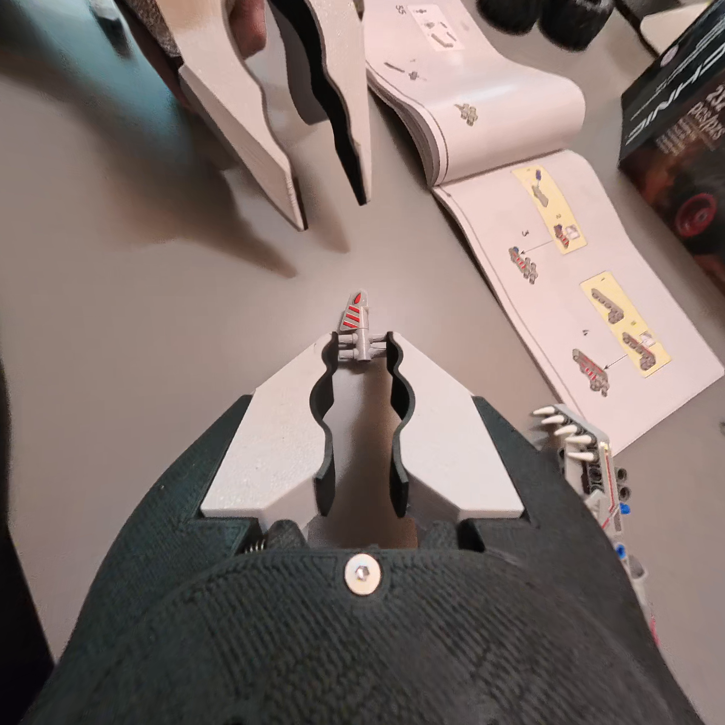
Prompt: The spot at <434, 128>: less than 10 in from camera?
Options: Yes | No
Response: Yes

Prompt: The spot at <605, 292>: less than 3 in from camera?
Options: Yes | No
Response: No

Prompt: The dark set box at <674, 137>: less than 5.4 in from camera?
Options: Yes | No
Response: No

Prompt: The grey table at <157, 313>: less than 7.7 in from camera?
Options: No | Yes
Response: Yes

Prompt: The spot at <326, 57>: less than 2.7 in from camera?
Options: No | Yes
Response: No

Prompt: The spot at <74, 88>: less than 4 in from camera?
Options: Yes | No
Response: No

